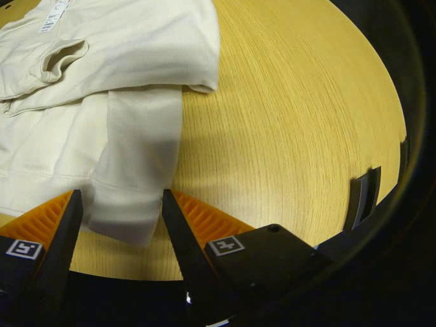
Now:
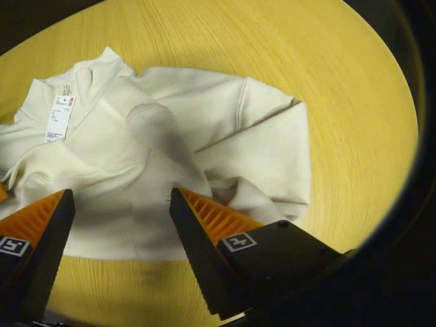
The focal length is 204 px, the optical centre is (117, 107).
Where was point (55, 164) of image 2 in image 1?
[48, 28]
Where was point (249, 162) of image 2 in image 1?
[166, 1]
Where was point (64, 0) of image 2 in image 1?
out of view
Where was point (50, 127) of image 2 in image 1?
[50, 15]
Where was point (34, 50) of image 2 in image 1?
out of view
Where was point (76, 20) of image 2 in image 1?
out of view
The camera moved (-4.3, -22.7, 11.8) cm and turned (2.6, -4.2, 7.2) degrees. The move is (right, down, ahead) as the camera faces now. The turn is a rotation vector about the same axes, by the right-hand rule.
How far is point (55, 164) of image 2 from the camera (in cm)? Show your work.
Same point in image 1: (48, 28)
Lens distortion: too large to triangulate
Estimated depth ≈ 25.4 cm
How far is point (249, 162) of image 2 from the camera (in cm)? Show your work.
Same point in image 1: (166, 1)
Lens distortion: too large to triangulate
Estimated depth ≈ 14.3 cm
